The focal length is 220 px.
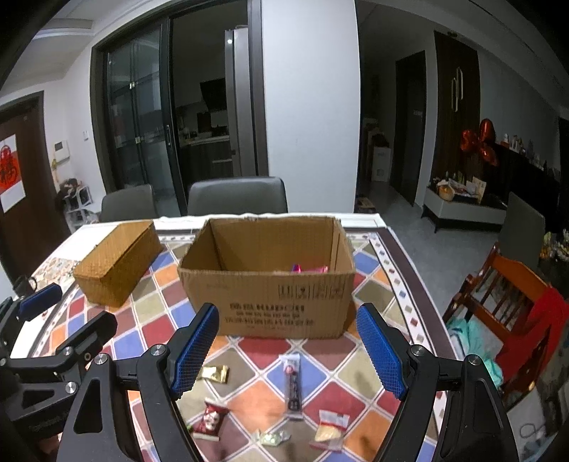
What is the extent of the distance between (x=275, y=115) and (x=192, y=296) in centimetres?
125.1

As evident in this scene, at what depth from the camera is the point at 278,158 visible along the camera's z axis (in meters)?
1.340

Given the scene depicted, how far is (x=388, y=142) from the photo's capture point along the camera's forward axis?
3028 millimetres

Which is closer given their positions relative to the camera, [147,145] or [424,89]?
[147,145]

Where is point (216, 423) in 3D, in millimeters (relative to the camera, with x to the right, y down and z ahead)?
(-94, 235, 205)

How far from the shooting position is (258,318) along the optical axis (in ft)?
0.999

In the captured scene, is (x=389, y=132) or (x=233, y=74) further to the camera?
(x=389, y=132)

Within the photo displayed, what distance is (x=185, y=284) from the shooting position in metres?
0.272

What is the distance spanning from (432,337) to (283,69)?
1434mm

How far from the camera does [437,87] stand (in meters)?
1.436

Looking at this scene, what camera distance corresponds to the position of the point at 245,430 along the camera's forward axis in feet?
0.689

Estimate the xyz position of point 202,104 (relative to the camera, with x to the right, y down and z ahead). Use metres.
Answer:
(-1.444, -2.375, 2.947)

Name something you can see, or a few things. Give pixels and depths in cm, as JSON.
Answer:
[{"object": "long dark bar", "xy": [292, 386], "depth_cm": 25.6}, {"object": "yellowish packet", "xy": [330, 428], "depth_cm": 20.1}, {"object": "open cardboard box", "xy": [266, 280], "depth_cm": 25.8}]

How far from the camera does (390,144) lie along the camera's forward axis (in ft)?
9.822

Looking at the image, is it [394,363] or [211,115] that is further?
[211,115]

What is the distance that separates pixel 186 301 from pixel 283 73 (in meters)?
1.311

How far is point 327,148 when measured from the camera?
128.7cm

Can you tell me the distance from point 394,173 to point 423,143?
0.983 metres
